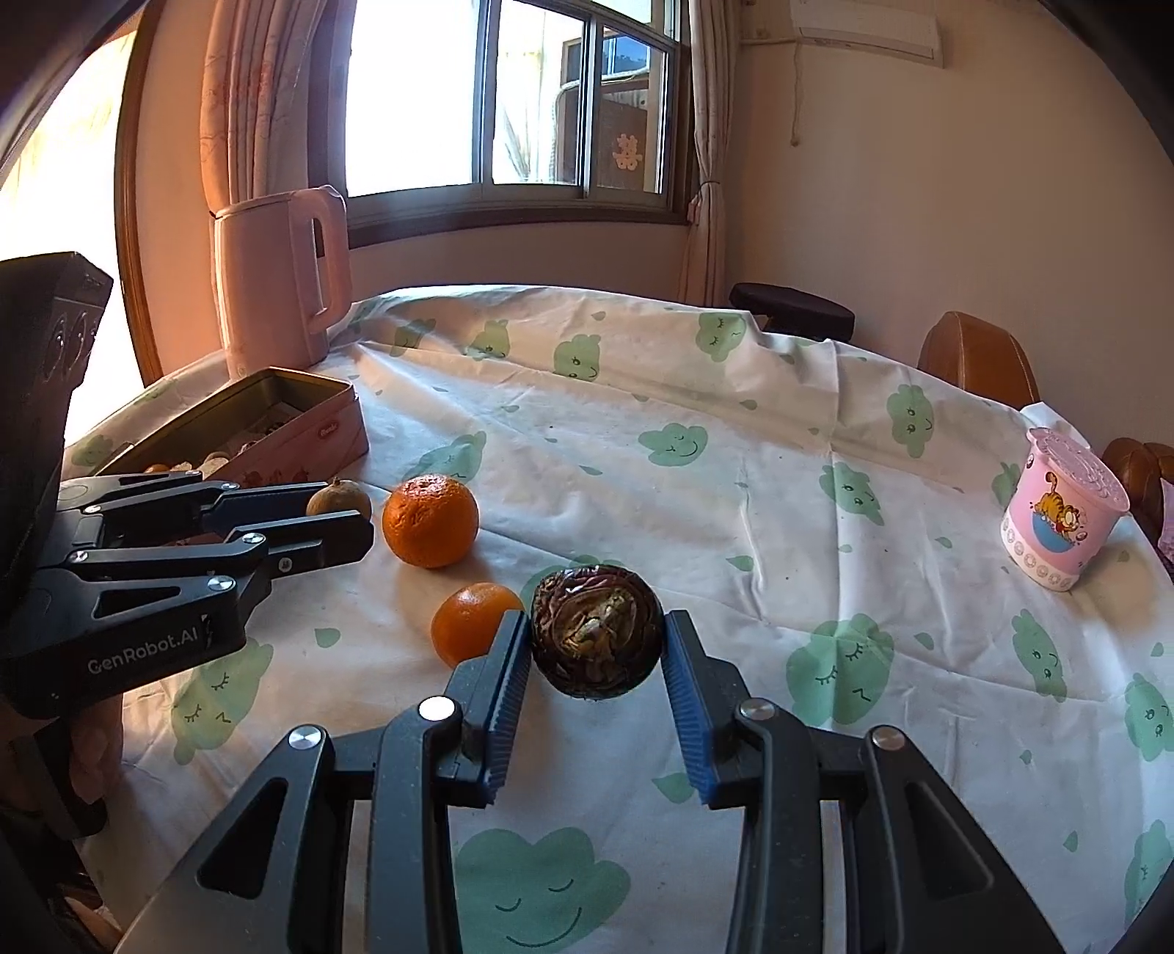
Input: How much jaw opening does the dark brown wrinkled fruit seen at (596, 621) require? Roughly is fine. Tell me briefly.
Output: Around 3 centimeters, I'd say.
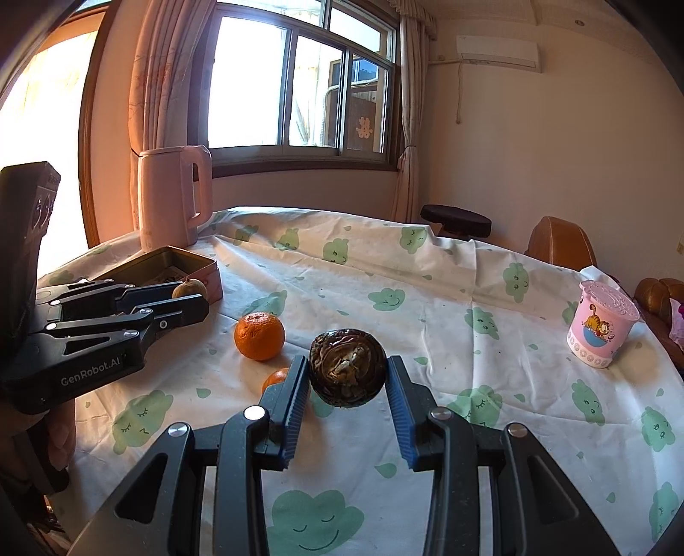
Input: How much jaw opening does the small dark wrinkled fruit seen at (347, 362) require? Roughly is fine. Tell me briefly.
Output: Around 3 centimeters, I'd say.
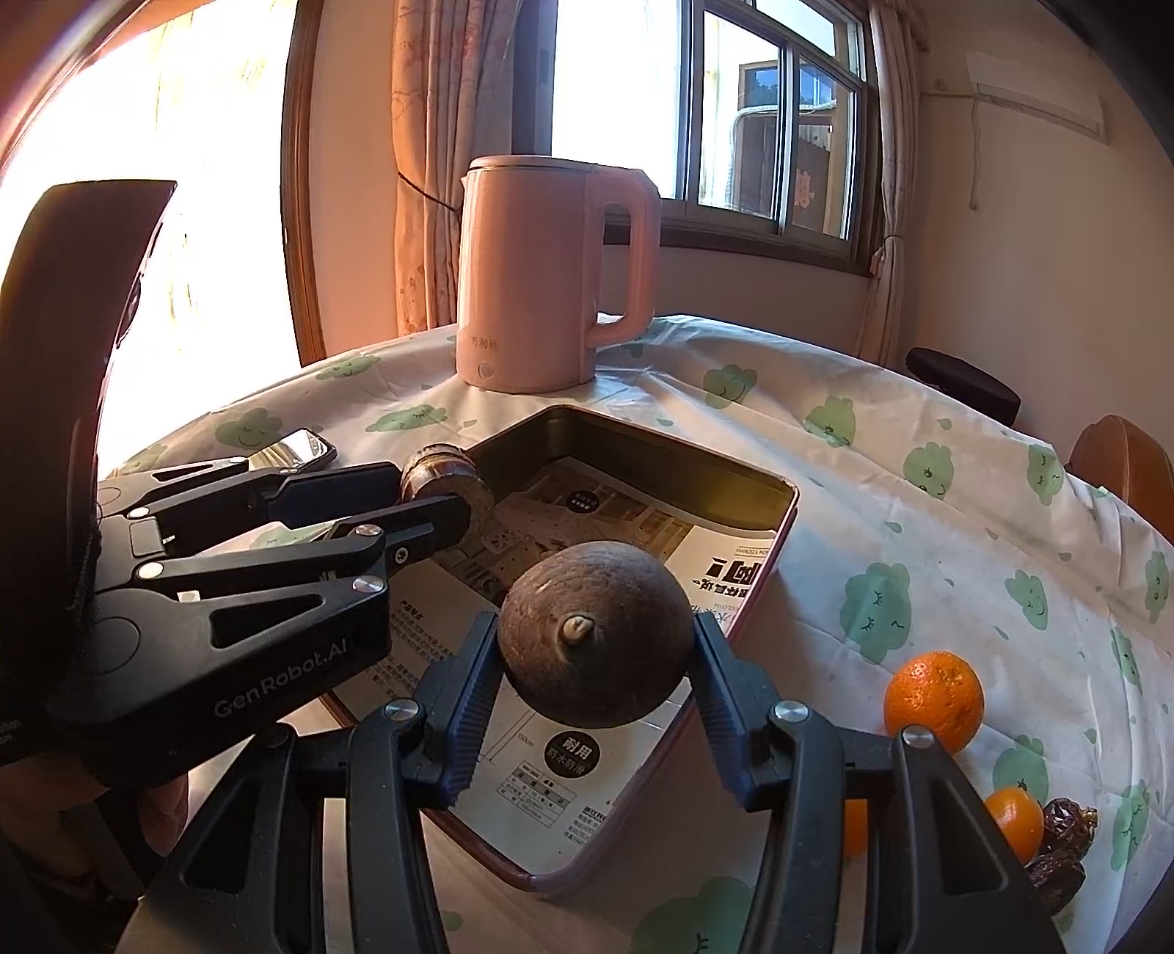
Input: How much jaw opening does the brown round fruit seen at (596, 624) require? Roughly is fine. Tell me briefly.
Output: Around 5 centimeters, I'd say.
